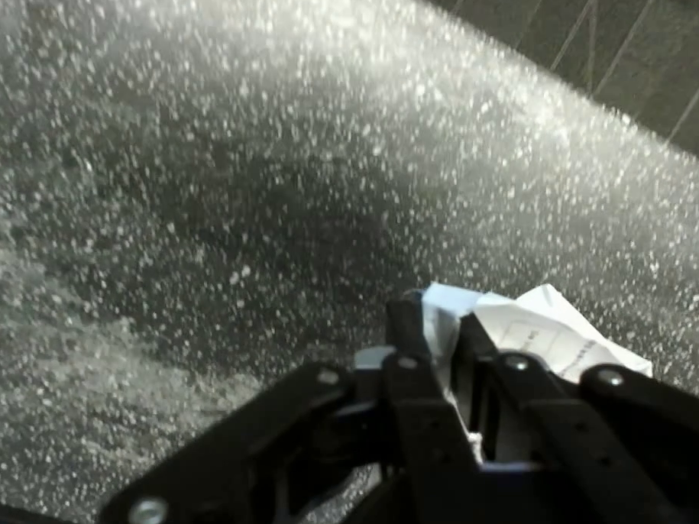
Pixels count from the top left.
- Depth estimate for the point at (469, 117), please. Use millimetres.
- 258 millimetres
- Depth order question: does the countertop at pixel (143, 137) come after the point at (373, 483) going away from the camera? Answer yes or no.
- no
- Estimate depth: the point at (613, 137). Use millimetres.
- 270 millimetres
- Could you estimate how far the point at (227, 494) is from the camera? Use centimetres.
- 8.6 centimetres
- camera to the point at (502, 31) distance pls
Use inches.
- 41.9 inches
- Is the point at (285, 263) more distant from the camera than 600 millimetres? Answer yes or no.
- no
